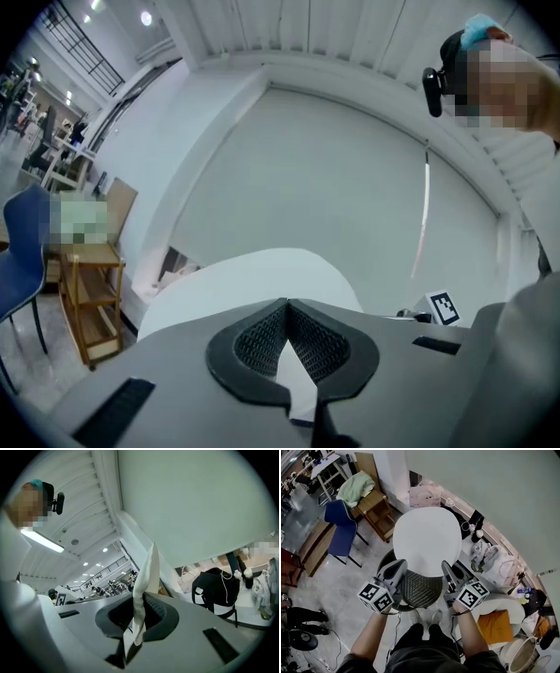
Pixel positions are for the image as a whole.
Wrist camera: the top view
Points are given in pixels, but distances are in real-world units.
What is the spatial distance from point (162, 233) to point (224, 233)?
0.47 m

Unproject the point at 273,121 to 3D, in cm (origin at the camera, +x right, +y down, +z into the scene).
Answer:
(-5.6, -83.3, 102.2)

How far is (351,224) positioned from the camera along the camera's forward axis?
0.81 meters

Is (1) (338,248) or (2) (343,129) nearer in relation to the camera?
(1) (338,248)

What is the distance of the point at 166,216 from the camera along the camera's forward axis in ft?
2.67

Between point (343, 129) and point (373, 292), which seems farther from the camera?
point (343, 129)

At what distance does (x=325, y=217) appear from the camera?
0.83 metres

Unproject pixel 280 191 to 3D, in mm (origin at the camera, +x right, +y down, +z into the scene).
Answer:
(0, -207, 890)

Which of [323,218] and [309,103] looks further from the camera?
[309,103]

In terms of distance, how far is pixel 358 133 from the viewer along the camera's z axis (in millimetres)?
945

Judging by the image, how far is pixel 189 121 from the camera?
2.836 feet

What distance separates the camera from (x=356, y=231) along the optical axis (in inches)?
31.56

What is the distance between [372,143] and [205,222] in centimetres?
137.8

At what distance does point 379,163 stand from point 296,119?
2.424ft

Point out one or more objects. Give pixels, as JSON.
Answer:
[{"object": "cushion", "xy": [248, 281]}]

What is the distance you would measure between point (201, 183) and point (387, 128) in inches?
64.09

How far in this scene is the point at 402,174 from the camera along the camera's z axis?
0.85 metres

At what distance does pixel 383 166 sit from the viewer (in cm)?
87.5
